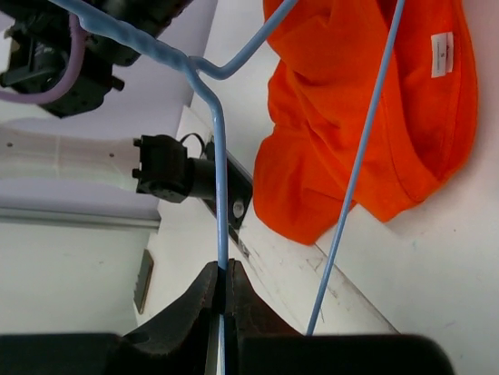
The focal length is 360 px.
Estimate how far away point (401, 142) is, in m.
0.266
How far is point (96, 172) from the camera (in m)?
0.477
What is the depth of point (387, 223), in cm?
31.0
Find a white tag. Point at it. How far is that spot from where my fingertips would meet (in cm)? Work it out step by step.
Where the fingertips would meet: at (225, 267), depth ≈ 14.9 cm
White tag: at (440, 54), depth ≈ 24.7 cm
Ahead = object depth - fingertip depth = 24.7 - 14.9 = 9.8 cm
Right of the fingertips ≈ 14.7 cm
Down from the fingertips ≈ -13.5 cm
Distance = √(ahead² + right² + down²) = √(9.8² + 14.7² + (-13.5)²) = 22.2 cm
